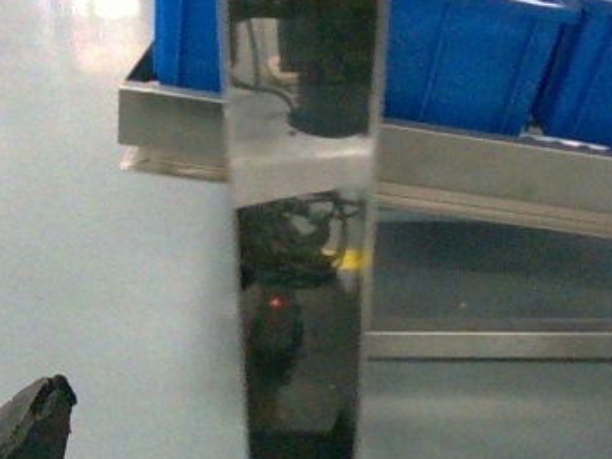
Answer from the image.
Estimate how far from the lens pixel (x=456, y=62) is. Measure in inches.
32.6 in

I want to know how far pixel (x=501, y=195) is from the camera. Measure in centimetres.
86.8 cm

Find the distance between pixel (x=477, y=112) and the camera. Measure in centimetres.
86.2 cm

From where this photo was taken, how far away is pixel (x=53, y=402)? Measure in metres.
0.096 m

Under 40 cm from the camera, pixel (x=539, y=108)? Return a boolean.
False

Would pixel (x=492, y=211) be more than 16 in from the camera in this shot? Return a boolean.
True

